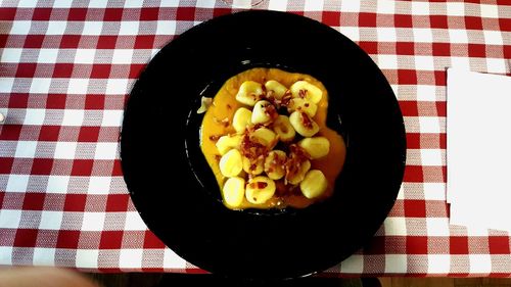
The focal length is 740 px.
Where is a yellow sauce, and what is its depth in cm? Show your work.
Position in the image: (232, 105)
Opposite edges: (214, 98), (337, 175)
Size in pixels = sqrt((337 - 214)^2 + (175 - 98)^2) = 145 px
True size: about 14.8 cm
Distance from the camera = focal length * true size / size in pixels = 740 * 14.8 / 145 = 75.5 cm
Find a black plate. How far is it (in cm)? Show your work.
Position in the image: (192, 181)
Opposite edges: (123, 136), (403, 160)
Size in pixels = sqrt((403 - 123)^2 + (160 - 136)^2) = 281 px
True size: about 28.4 cm
Distance from the camera = focal length * true size / size in pixels = 740 * 28.4 / 281 = 74.8 cm
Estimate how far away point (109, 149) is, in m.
0.790
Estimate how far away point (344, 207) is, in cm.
73.7
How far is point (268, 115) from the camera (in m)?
0.731
